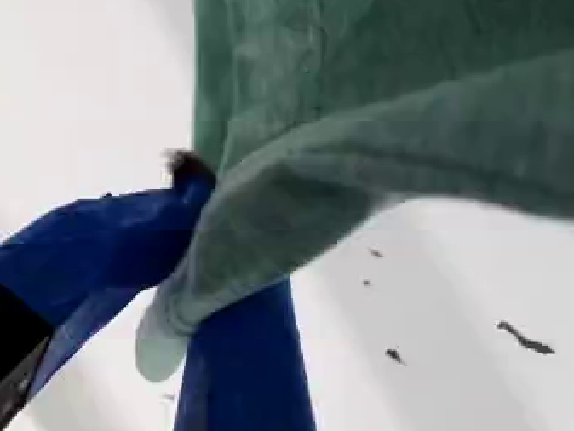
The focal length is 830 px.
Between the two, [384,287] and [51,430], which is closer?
[384,287]

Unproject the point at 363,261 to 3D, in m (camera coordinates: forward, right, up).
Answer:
(0.217, 0.020, -0.012)

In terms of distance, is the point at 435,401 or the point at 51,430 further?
the point at 51,430

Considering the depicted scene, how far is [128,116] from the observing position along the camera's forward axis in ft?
0.776

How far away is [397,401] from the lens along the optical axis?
9.24 inches

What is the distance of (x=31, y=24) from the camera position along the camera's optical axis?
0.239m

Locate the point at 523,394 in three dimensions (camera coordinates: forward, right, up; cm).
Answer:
(21.0, 5.8, -4.4)

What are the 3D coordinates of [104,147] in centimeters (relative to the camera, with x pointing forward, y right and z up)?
(24.9, -5.5, 2.0)

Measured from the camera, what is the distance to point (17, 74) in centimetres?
25.3

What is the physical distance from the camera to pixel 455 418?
22.6cm

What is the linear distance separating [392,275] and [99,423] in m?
0.165

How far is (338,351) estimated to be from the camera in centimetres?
23.8

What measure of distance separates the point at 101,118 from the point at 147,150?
0.018 m

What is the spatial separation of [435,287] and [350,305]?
1.08 inches

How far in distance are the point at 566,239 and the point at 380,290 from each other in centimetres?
5.1

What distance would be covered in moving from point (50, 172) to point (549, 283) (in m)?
0.159

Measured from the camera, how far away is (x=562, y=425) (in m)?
0.208

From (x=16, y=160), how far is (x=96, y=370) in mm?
86

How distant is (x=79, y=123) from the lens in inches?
9.82

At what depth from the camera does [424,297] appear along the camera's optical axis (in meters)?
0.212
